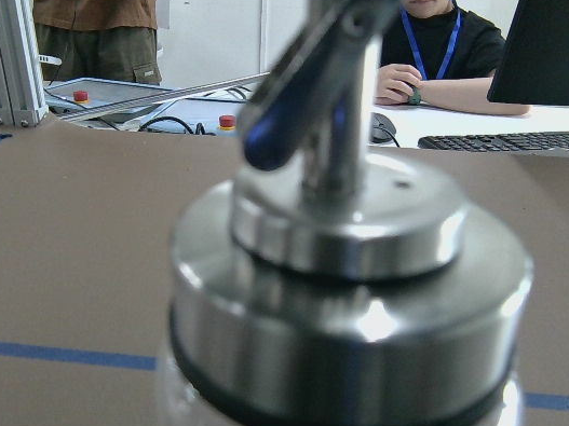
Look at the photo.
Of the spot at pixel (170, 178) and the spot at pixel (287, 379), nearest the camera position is the spot at pixel (287, 379).
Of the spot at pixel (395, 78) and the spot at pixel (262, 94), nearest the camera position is the spot at pixel (262, 94).
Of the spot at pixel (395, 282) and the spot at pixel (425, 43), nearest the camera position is the spot at pixel (395, 282).
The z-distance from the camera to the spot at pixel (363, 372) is 146 mm.
